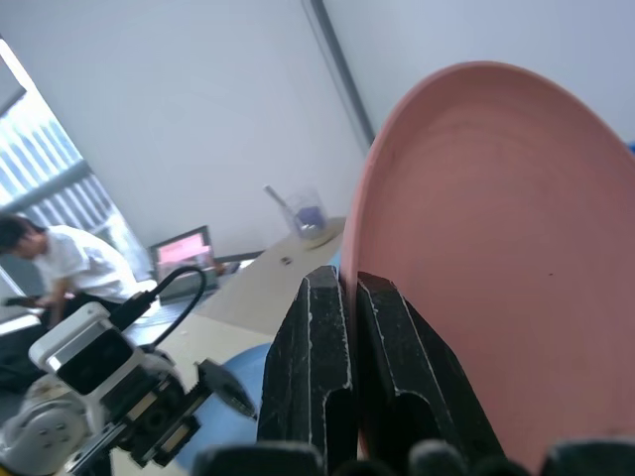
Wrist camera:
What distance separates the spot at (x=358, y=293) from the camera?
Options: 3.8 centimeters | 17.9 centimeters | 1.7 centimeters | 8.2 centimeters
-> 8.2 centimeters
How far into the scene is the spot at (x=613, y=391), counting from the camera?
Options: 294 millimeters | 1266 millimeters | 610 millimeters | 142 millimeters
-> 142 millimeters
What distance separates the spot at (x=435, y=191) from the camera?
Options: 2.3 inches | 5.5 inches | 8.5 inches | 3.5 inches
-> 5.5 inches
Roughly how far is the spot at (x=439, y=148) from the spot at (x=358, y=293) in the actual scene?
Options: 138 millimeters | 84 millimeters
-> 84 millimeters
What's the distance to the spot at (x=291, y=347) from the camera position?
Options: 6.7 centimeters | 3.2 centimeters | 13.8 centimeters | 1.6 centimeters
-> 6.7 centimeters
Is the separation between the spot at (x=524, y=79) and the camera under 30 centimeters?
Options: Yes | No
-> Yes
